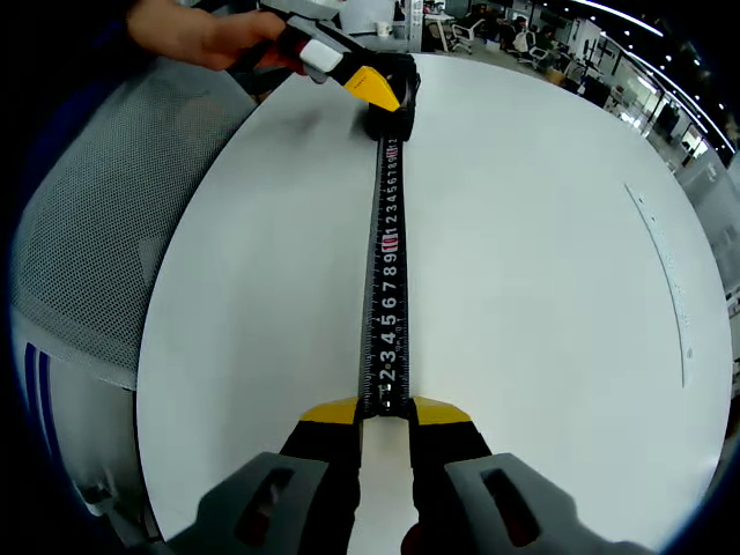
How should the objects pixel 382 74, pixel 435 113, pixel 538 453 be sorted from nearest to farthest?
pixel 538 453
pixel 382 74
pixel 435 113

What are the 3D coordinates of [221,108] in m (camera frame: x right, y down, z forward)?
(-0.236, -0.263, 0.239)

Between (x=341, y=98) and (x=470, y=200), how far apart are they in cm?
24.5

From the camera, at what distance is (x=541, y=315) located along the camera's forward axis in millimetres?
143

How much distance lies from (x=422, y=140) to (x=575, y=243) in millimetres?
178

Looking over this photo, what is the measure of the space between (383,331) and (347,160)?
16.5 cm

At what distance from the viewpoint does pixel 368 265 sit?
6.14 inches

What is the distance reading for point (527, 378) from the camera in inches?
5.03

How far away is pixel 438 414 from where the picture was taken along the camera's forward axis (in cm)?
8.7

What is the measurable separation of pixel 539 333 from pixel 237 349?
20.5 centimetres

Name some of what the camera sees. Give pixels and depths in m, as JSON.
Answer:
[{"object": "black blade", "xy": [387, 278], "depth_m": 0.137}]

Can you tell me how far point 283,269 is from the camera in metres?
0.16

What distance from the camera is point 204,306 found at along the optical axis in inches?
6.13

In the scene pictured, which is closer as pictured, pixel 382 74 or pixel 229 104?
pixel 382 74

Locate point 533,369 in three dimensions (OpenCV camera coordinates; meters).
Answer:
(0.101, 0.056, 0.130)

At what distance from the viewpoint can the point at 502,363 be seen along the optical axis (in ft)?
0.44

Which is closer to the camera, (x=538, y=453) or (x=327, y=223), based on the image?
(x=538, y=453)

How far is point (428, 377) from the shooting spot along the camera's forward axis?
133 mm
